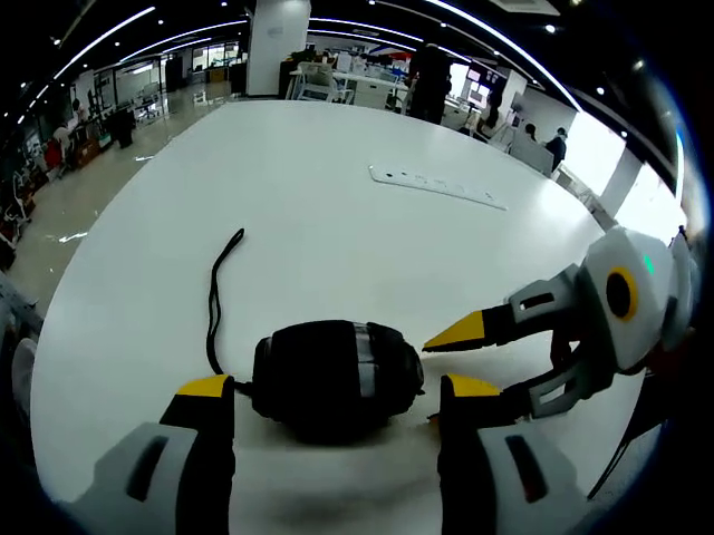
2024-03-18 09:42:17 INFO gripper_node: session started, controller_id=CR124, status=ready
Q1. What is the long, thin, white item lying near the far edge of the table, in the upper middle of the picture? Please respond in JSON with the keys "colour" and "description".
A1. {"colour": "white", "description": "flat, narrow strip with small dark markings along it"}

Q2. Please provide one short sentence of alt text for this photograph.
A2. Yellow-tipped grippers are positioned around a black object with a cord on a white table in an open office.

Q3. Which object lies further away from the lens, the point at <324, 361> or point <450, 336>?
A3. point <450, 336>

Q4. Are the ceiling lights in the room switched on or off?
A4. Switched on

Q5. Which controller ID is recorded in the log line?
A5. CR124

